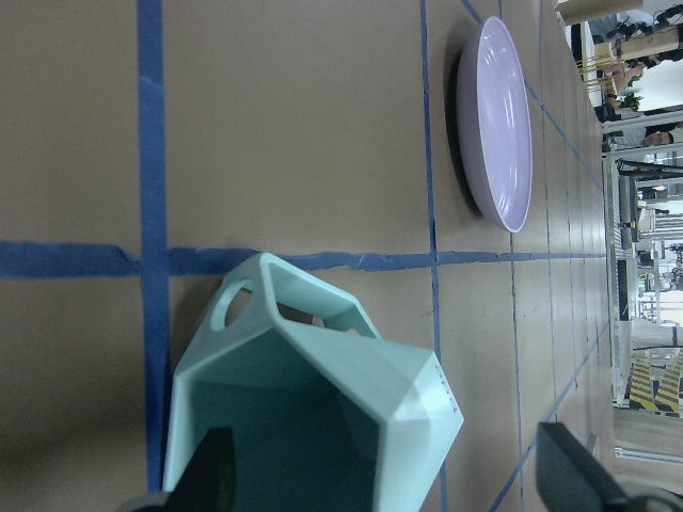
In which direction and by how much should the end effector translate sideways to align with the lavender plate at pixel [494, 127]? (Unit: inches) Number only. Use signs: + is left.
-5.5
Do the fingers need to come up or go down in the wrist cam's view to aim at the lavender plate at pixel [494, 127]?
up
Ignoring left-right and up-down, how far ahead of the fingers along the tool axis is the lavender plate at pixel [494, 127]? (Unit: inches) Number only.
14.5
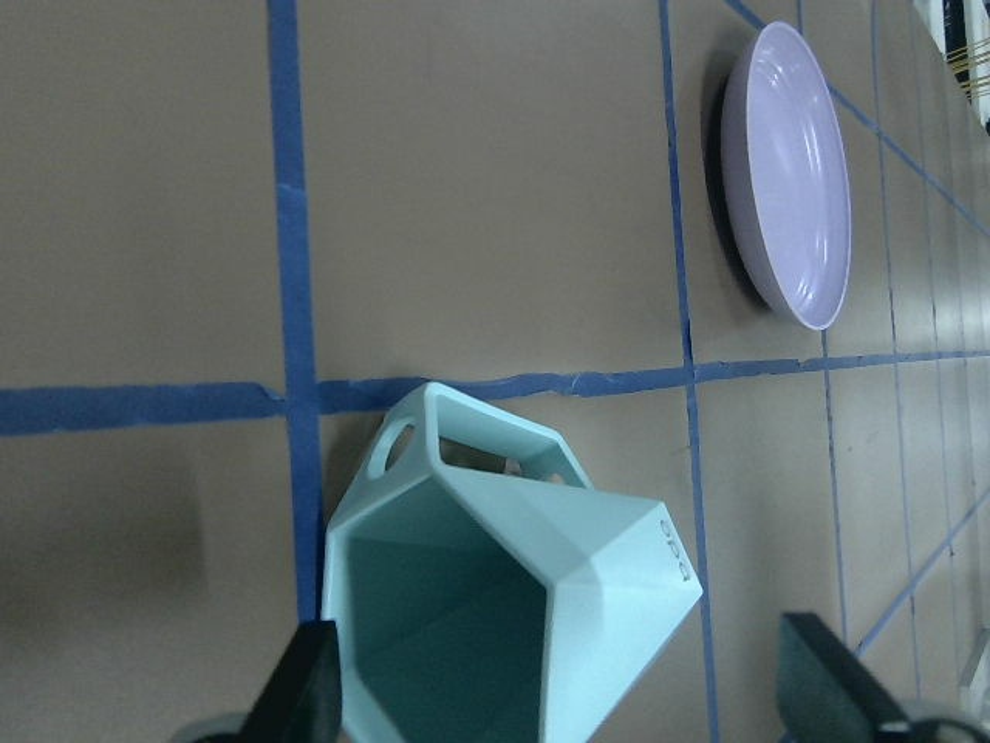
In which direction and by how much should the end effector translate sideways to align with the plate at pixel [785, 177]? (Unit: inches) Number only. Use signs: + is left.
-7.3
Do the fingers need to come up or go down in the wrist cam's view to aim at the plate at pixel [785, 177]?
up
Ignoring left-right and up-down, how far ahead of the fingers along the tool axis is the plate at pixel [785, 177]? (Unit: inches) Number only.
14.4
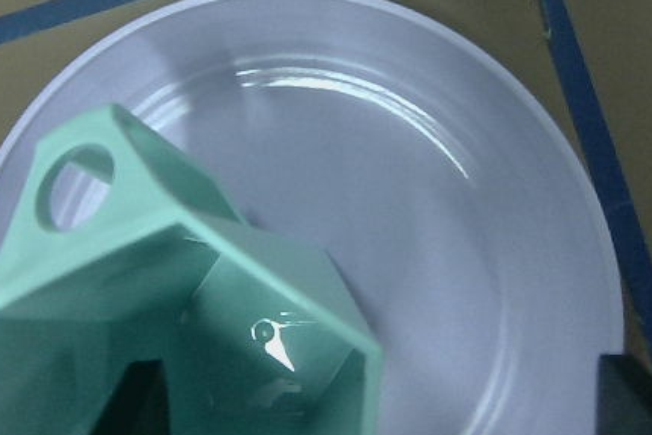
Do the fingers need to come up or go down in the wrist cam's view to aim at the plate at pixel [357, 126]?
up
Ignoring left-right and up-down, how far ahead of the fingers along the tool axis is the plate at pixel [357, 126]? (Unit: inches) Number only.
2.9
